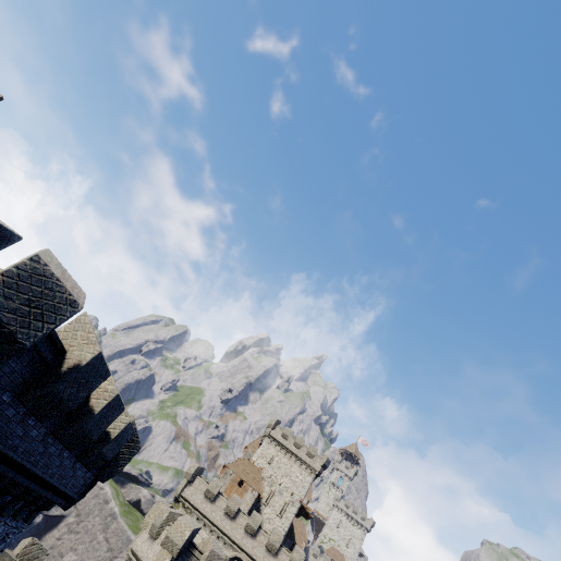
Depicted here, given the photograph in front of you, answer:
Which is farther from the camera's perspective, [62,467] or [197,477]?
[197,477]

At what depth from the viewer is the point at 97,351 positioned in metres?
8.33

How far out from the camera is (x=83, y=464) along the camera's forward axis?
11.4 m

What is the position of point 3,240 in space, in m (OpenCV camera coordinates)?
(-6.28, -0.91, 7.79)

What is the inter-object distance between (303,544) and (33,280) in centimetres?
9089

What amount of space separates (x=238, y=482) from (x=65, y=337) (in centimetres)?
5258

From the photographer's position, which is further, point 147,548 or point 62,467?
point 147,548

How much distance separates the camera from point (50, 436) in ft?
30.7

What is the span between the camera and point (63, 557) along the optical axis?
64909mm

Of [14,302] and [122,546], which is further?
[122,546]

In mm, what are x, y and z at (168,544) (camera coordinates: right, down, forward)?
(-7318, 17166, 22609)

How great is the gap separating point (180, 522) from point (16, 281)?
2372cm

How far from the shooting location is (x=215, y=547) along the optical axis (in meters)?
23.8

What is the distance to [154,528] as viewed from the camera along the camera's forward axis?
2471 cm

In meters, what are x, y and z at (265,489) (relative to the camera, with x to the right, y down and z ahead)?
(-2.42, 32.54, 54.25)

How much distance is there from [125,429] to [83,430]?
266 cm

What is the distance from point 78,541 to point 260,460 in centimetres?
4193

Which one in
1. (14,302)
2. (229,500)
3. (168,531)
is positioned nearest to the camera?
(14,302)

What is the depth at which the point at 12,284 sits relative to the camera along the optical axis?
6.17 metres

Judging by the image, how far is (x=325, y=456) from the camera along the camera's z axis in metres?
58.3

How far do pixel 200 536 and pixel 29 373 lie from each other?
42037 mm

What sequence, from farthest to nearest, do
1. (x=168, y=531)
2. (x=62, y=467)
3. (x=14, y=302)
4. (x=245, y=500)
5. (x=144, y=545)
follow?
1. (x=245, y=500)
2. (x=144, y=545)
3. (x=168, y=531)
4. (x=62, y=467)
5. (x=14, y=302)

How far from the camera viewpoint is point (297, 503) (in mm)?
53876
